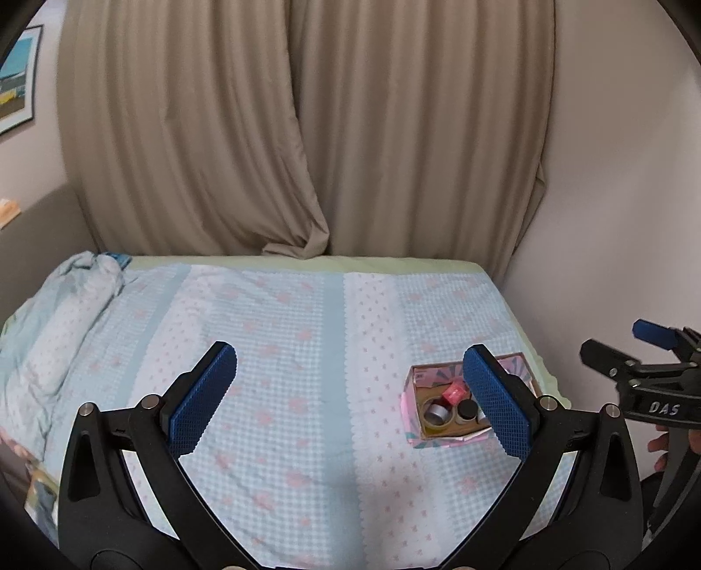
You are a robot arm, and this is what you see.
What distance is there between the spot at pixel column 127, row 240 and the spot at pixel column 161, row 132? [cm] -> 55.7 cm
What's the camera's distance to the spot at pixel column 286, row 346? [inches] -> 28.3 in
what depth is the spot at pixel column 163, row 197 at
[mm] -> 854 mm
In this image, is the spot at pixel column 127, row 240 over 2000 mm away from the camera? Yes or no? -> No
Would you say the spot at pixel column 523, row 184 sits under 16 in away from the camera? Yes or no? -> No
